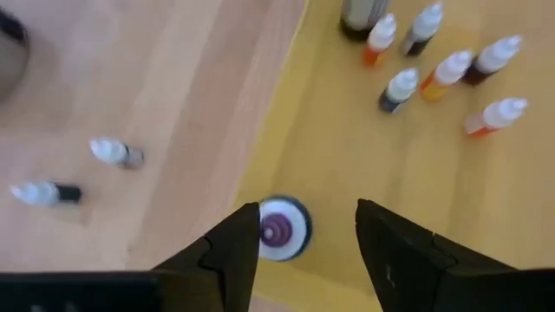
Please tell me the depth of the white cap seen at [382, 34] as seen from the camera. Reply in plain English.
It's roughly 8.0 inches from the lens.
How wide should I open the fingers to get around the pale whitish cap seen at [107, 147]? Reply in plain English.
Something like 0.7 inches.
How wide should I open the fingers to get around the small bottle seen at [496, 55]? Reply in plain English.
I'd estimate 0.7 inches.
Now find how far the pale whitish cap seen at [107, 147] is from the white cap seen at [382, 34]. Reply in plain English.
That's roughly 8.6 inches.
